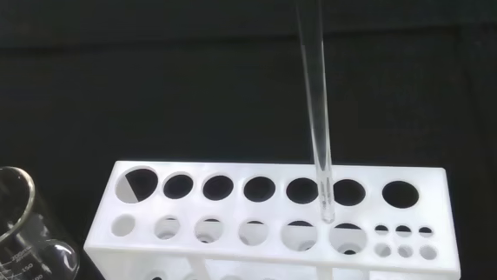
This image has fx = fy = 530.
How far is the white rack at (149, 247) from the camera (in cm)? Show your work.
Real size: about 22.9 cm
Opposite edges: (90, 228), (453, 228)
Size in the image = 453 - 90 = 363 px
Distance = focal length * real size / size in the image = 530 * 22.9 / 363 = 33.4 cm
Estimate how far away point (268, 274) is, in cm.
40.1
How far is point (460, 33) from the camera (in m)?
0.552
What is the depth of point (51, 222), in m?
0.404
